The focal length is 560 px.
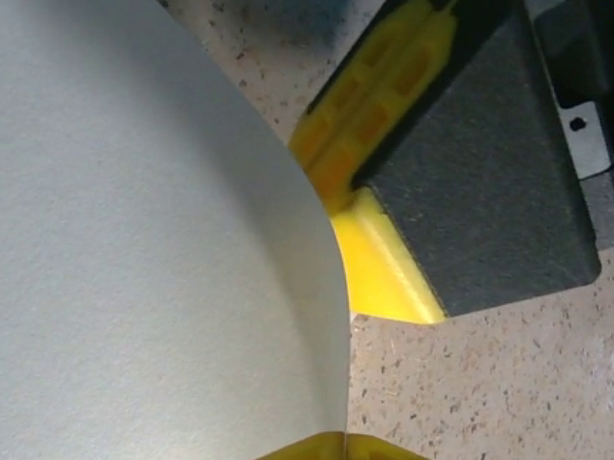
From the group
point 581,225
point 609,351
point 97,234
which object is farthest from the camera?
point 609,351

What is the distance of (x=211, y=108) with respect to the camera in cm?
13.7

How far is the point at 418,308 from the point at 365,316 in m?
0.07

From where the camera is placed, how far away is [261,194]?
0.454ft

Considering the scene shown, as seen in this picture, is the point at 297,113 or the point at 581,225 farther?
the point at 297,113

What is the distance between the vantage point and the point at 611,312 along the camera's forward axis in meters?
0.27

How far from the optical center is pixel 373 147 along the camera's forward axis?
0.10 meters

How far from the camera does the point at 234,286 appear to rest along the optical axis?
13.7 centimetres

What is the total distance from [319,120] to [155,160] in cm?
3.8

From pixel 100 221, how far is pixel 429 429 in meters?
0.13

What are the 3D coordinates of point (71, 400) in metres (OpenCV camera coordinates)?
(-0.050, 0.037, 0.119)

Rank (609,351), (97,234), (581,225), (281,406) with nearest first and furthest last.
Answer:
1. (581,225)
2. (97,234)
3. (281,406)
4. (609,351)

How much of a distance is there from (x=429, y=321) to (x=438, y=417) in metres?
0.10

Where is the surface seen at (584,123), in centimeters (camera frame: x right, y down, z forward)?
(5.0, -1.9, 9.9)

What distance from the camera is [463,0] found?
9.6cm

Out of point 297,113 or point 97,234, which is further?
point 297,113

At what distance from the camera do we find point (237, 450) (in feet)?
0.45

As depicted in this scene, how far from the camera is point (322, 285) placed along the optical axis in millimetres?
129

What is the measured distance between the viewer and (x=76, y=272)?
4.73 inches

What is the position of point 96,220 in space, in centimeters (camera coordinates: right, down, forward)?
(-4.5, -0.2, 12.2)

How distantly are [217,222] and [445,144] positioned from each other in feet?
0.21

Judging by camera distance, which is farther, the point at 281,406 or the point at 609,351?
the point at 609,351

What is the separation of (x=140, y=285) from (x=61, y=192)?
0.03 m
